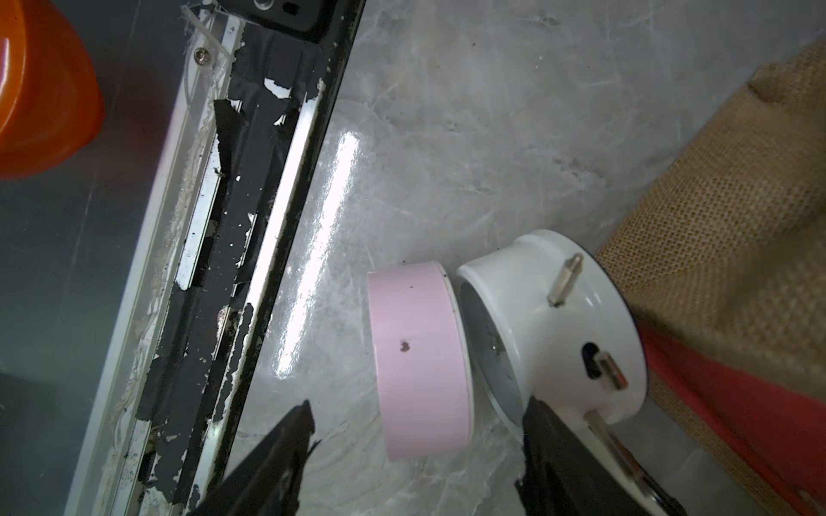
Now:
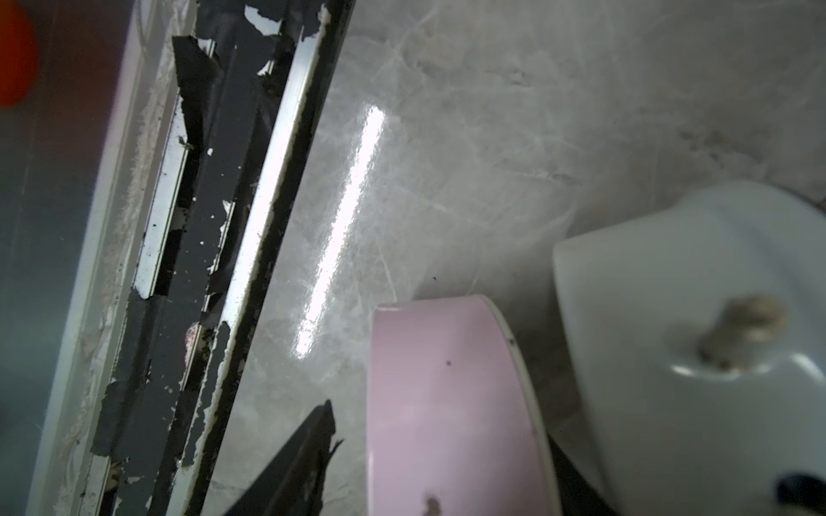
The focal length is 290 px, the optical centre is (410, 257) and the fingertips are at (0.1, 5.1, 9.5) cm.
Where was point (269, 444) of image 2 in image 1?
[284, 395]
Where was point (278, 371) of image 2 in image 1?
[290, 338]
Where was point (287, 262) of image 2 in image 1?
[297, 256]
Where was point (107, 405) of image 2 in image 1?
[151, 377]
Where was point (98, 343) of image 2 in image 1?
[146, 326]
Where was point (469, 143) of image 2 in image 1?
[423, 169]
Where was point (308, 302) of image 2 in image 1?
[313, 284]
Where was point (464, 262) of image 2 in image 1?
[423, 249]
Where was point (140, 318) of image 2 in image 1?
[180, 305]
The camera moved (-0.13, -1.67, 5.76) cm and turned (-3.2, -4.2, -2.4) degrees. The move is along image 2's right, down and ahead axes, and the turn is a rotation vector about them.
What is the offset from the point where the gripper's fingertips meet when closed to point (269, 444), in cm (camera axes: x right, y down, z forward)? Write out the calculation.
Match in image 1: (284, 395)
Lens distortion: small
Corrected for the turn = (284, 395) rotated by (3.2, 4.2, 2.4) degrees = (306, 367)
Disparity in y = 367 − 444 = -77 px
Pixels from centre = 367 − 257 = 110 px
Depth = (focal length × move down − pixels from centre × move ahead) / disparity = (290 × (-1.67) − 110 × 5.76) / (-77) = (-484.3 − 633.6) / (-77) = -1117.9 / (-77) = 14.5 cm
Right of the camera ≈ -7.1 cm
Down from the camera ≈ 8.8 cm
Offset = (right, down, depth) − fingertips = (-7.1, 8.8, 14.5) − (0.1, 5.1, 9.5) = (-7.2, 3.7, 5.0) cm
Between the fingers? no
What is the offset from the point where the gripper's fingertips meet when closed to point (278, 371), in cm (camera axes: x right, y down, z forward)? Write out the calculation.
Match in image 1: (290, 338)
Lens distortion: small
Corrected for the turn = (290, 338) rotated by (3.2, 4.2, 2.4) degrees = (313, 314)
Disparity in y = 314 − 371 = -57 px
Pixels from centre = 314 − 257 = 57 px
Depth = (focal length × move down − pixels from centre × move ahead) / disparity = (290 × (-1.67) − 57 × 5.76) / (-57) = (-484.3 − 328.32) / (-57) = -812.62 / (-57) = 14.3 cm
Right of the camera ≈ -6.5 cm
Down from the camera ≈ 5.2 cm
Offset = (right, down, depth) − fingertips = (-6.5, 5.2, 14.3) − (0.1, 5.1, 9.5) = (-6.6, 0.1, 4.8) cm
Between the fingers? no
